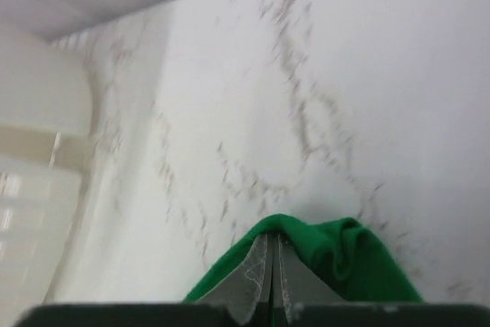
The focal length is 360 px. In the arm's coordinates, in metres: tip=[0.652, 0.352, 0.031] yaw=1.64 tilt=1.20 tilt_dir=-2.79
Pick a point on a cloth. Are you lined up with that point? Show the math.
Cloth: pixel (341, 250)
Going straight down, the gripper lands at: (284, 241)
Error right in the picture ≈ 0.032 m
Error up in the picture ≈ -0.006 m
Picture right, in the arm's axes = (cos(yaw), sin(yaw)) = (cos(1.64), sin(1.64)) = (-0.069, 0.998)
Picture up, in the arm's axes = (-sin(yaw), cos(yaw)) = (-0.998, -0.069)
Move = error right × picture right + error up × picture up = 0.032 × (-0.069, 0.998) + (-0.006) × (-0.998, -0.069) = (0.004, 0.032) m
Goal = tip + move = (0.652, 0.352) + (0.004, 0.032) = (0.656, 0.384) m
Distance to move = √(0.004² + 0.032²) = 0.032 m
Lined up (within 0.02 m)? 0.032 ≥ 0.02, so no
